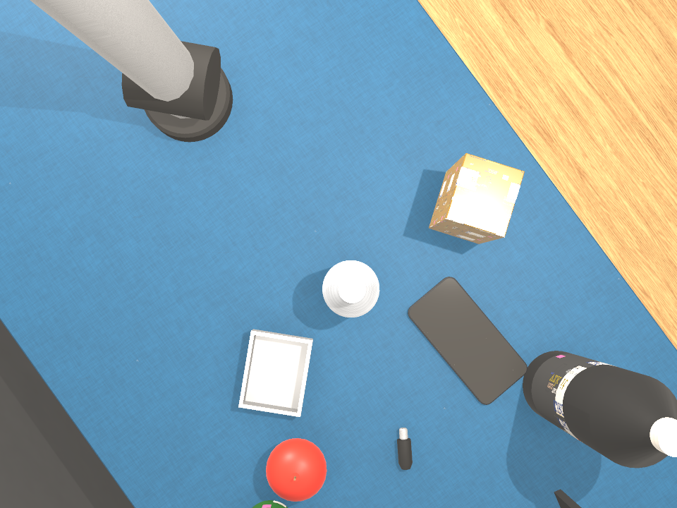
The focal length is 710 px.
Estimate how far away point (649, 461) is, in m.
0.652
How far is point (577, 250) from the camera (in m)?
0.913
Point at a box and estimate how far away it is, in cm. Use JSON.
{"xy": [477, 200], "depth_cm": 77.7}
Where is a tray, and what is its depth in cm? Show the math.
Location: (276, 372)
Endpoints: (269, 411), (282, 334)
Size in pixels = √((282 − 269)² + (411 − 334)²) = 78 px
True size ≈ 9.7 cm
Depth = focal length × true size / size in pixels = 710 × 9.7 / 78 = 88.3 cm
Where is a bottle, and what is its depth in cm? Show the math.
Location: (350, 288)
Endpoints: (322, 288), (379, 288)
Size in pixels = 379 − 322 = 57 px
True size ≈ 6.3 cm
Depth = focal length × true size / size in pixels = 710 × 6.3 / 57 = 78.5 cm
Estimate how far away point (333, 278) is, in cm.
79.8
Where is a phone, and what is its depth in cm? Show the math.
Location: (467, 340)
Endpoints: (427, 292), (507, 388)
Size in pixels = √((507 − 427)² + (388 − 292)²) = 125 px
True size ≈ 15.6 cm
Depth = focal length × true size / size in pixels = 710 × 15.6 / 125 = 88.6 cm
